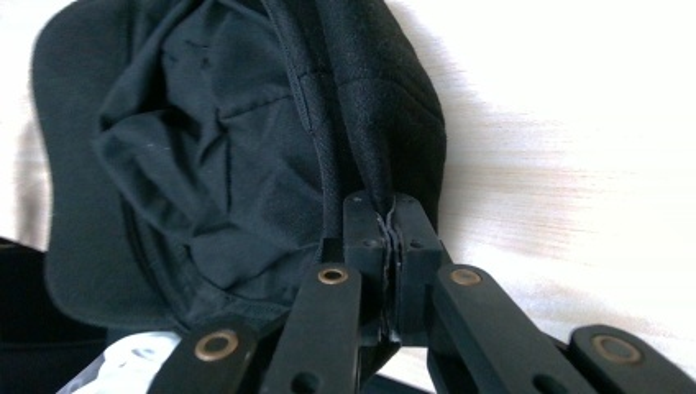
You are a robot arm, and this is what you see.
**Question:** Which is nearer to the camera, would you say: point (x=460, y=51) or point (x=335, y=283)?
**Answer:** point (x=335, y=283)

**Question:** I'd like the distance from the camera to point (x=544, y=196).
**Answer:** approximately 14.3 centimeters

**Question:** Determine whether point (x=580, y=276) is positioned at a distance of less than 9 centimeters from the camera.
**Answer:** no

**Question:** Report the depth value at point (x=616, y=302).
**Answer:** approximately 13.4 centimeters

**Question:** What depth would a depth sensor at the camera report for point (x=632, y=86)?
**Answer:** approximately 12.5 centimeters

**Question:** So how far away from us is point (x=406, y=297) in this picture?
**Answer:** approximately 8.2 centimeters

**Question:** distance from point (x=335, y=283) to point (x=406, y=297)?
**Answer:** approximately 2.0 centimeters

